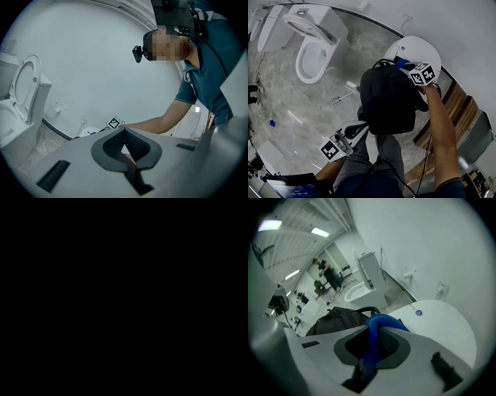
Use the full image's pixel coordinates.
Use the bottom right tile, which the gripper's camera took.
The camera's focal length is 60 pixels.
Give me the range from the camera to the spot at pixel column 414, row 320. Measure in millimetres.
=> approx. 144 millimeters
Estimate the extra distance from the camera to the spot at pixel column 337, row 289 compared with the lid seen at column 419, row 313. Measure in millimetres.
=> approx. 2236 millimeters
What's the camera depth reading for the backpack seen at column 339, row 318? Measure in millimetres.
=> approx. 187 millimeters
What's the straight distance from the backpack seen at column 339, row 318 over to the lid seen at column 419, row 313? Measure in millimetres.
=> approx. 266 millimeters
